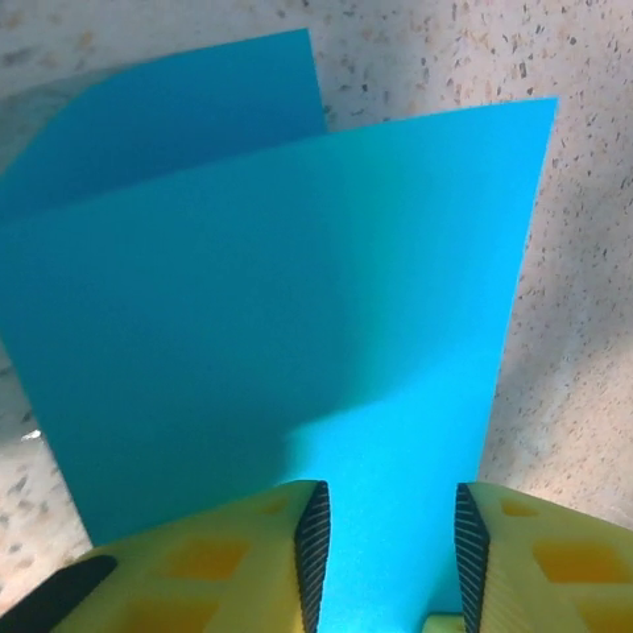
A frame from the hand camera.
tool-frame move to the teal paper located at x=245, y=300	left by 29 mm; up by 30 mm; forward by 23 mm
